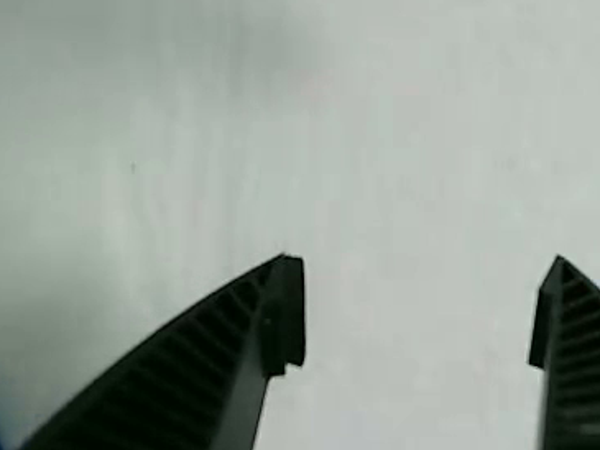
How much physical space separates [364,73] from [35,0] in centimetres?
8.0

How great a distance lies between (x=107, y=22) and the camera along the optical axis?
177 mm

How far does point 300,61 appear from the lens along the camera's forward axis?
0.582 feet

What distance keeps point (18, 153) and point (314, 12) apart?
0.08 meters

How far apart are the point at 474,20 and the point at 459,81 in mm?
15

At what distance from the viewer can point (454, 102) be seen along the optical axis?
178 millimetres

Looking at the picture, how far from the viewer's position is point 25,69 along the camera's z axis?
0.18 m

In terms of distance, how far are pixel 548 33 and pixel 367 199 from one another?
5.9 centimetres

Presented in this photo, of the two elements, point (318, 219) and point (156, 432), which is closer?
point (156, 432)

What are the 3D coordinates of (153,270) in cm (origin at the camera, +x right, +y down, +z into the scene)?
(-3.8, 1.2, 19.6)

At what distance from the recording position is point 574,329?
0.348ft

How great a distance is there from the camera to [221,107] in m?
0.18

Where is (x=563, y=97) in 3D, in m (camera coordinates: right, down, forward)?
(0.064, -0.031, 0.176)

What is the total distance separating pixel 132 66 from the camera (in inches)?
7.10

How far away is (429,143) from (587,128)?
39 mm

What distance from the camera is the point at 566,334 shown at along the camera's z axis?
10.5cm

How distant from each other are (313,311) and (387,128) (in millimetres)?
52

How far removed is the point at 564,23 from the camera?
17.1cm

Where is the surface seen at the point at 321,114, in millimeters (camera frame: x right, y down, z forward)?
(5, -27, 181)

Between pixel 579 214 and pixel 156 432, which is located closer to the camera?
pixel 156 432

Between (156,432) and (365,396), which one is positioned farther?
(365,396)
